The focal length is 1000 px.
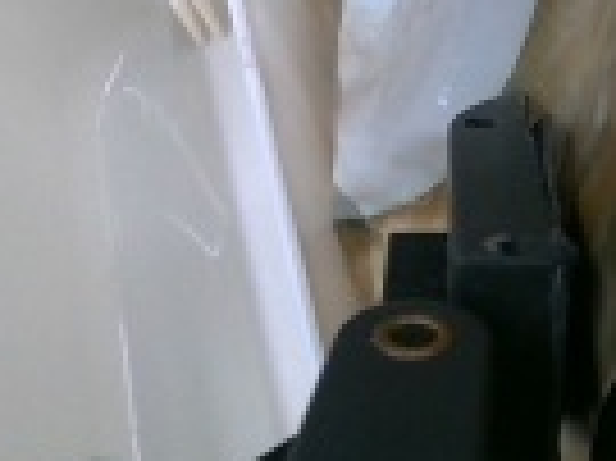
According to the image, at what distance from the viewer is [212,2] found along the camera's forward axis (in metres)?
0.216

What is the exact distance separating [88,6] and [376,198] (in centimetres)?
10.4

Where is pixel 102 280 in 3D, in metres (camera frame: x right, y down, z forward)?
(-0.039, 0.009, 0.201)

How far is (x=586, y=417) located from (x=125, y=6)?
16.3 centimetres

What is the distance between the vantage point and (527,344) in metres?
0.073

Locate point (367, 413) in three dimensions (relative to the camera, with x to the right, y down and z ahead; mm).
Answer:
(4, 11, 62)

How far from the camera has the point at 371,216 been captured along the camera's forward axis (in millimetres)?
134

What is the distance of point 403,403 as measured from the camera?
6.2 cm

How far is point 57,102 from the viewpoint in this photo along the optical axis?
20.8 centimetres

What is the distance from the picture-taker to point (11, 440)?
0.521 ft

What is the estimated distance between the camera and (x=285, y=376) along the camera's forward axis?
0.185 m

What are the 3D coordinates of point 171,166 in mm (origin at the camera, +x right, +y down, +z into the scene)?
(-27, -14, 211)

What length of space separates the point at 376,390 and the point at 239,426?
124 mm

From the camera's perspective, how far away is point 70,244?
200 mm

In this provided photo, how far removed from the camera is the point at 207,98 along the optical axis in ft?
0.706
